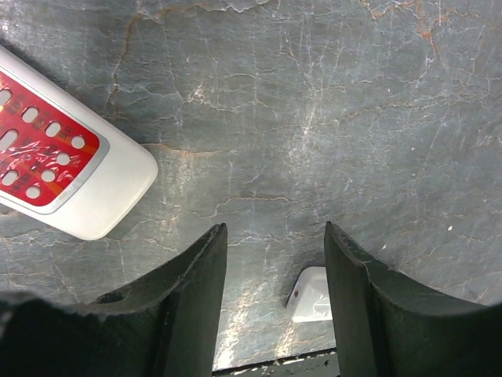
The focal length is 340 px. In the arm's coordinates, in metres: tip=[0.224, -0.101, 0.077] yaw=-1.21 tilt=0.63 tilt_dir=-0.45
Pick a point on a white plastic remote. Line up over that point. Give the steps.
White plastic remote: at (36, 153)
Spot straight below the gripper: (222, 176)
Offset right in the image ≈ -0.084 m
Offset up in the image ≈ 0.035 m
Image right, in the arm's axes = (cos(yaw), sin(yaw)) = (cos(-1.21), sin(-1.21)) = (0.353, -0.936)
Image up, in the arm's axes = (-sin(yaw), cos(yaw)) = (0.936, 0.353)
Move = offset right × image right + offset up × image up = -0.084 × (0.353, -0.936) + 0.035 × (0.936, 0.353) = (0.003, 0.091) m
New position = tip + move = (0.224, -0.101) + (0.003, 0.091) = (0.227, -0.010) m
Distance to move = √(0.003² + 0.091²) = 0.091 m
Lined up before the move (within 0.02 m)? 0.091 ≥ 0.02, so no
